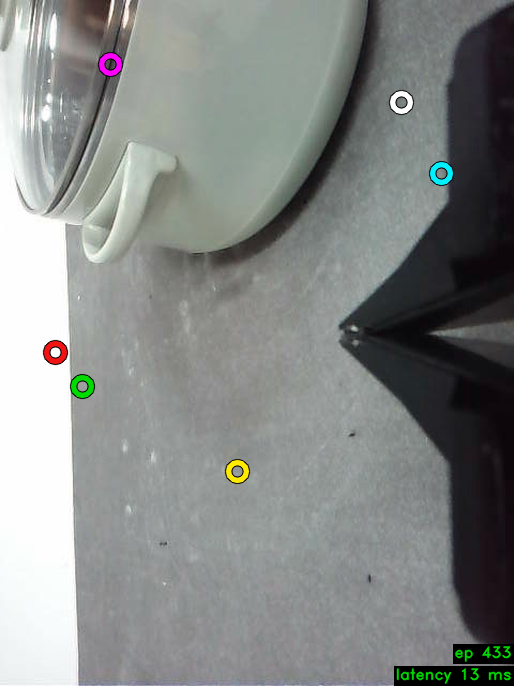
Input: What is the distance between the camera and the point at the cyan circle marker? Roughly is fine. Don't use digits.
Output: twenty-three centimetres
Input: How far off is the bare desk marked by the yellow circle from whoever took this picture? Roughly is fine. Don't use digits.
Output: thirty-five centimetres
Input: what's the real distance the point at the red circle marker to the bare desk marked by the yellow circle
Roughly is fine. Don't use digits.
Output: forty-seven centimetres
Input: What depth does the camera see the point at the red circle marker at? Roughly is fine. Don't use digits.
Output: seventy-two centimetres
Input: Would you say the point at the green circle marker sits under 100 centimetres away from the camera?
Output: yes
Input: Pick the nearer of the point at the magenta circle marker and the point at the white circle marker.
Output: the point at the magenta circle marker
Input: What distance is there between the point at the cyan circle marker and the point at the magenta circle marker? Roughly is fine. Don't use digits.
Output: fifteen centimetres
